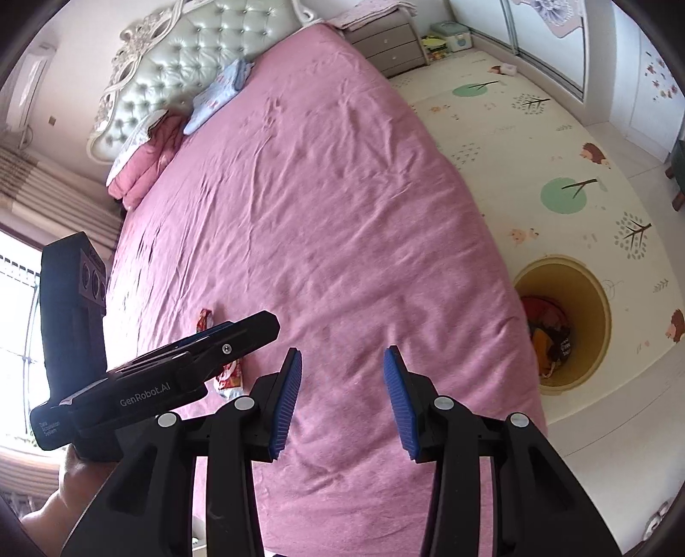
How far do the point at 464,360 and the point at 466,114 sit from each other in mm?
1192

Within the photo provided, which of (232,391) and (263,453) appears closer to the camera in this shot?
(263,453)

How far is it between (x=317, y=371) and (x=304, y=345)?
0.04m

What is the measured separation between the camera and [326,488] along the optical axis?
26.6cm

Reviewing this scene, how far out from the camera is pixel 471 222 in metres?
0.31

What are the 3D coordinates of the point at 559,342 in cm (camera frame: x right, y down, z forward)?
(57.8, 14.3, 50.6)

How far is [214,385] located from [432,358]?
0.35 m

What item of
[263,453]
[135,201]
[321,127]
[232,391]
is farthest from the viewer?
[135,201]

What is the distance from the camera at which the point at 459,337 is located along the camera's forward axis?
10.55 inches

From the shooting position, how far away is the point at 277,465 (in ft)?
1.03

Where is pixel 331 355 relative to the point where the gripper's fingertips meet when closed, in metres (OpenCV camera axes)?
(-0.013, 0.050, 0.201)

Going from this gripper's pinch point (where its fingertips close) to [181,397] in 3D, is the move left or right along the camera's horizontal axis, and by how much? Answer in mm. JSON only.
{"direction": "left", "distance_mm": 66}

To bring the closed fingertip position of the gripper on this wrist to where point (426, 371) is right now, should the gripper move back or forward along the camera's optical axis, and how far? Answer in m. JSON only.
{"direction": "forward", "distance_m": 0.141}

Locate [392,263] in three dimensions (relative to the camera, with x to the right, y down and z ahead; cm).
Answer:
(6.6, -3.2, 33.5)

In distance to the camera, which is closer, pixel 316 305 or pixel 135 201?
pixel 316 305

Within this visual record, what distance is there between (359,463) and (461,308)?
0.22 meters

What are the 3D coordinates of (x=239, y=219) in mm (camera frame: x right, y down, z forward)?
(-225, -151, 538)

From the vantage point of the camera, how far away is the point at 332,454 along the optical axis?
283mm

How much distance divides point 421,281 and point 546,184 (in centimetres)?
83.8

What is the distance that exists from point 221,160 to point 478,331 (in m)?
0.85

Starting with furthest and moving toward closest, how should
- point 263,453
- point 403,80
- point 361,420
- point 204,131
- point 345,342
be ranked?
point 403,80
point 204,131
point 345,342
point 361,420
point 263,453

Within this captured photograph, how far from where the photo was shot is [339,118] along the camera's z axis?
1.580ft

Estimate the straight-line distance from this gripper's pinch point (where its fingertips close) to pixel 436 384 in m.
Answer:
0.18

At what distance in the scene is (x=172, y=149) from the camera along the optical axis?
3.958 ft

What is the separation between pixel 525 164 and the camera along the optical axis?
739mm

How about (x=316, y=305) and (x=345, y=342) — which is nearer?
(x=345, y=342)

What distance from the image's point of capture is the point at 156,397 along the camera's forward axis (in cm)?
8.0
